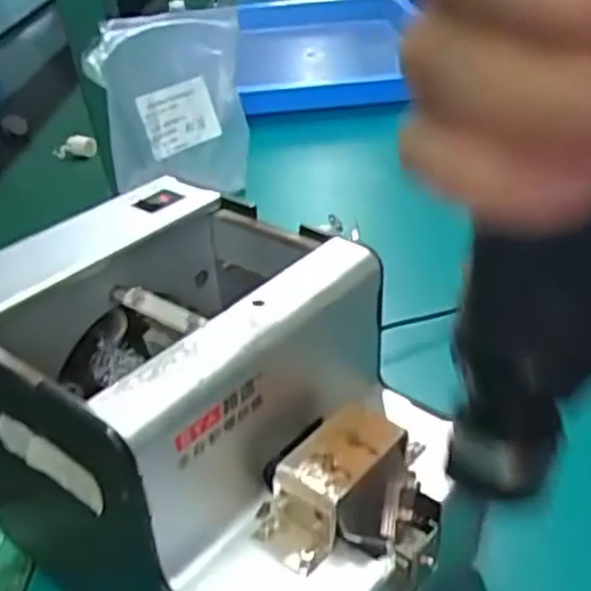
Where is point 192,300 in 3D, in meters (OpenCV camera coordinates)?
(-0.047, 0.002, 0.332)

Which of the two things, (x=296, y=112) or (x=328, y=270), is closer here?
(x=328, y=270)

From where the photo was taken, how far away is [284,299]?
253mm

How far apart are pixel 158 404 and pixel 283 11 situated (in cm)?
105.9

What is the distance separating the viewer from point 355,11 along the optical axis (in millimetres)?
1143

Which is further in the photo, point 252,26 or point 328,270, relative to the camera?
point 252,26

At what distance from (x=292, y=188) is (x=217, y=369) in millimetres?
489

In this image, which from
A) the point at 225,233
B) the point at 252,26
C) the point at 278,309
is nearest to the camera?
the point at 278,309

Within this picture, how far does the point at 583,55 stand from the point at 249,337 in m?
0.148

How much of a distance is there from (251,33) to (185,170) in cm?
57.3

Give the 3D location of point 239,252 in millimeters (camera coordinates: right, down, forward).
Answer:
(-25, -19, 320)

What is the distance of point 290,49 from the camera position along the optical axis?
1109mm

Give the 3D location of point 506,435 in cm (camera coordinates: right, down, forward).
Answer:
(4.4, 2.9, 15.0)

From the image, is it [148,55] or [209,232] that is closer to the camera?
[209,232]

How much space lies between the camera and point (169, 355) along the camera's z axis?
8.97 inches

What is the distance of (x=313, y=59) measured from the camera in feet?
3.279

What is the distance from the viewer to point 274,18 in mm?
1146

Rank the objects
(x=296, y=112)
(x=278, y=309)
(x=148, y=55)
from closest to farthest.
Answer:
(x=278, y=309) → (x=148, y=55) → (x=296, y=112)

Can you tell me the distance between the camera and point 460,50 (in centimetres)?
12.3

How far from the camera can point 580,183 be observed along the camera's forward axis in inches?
4.61

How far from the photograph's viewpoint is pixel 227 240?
32.2 cm
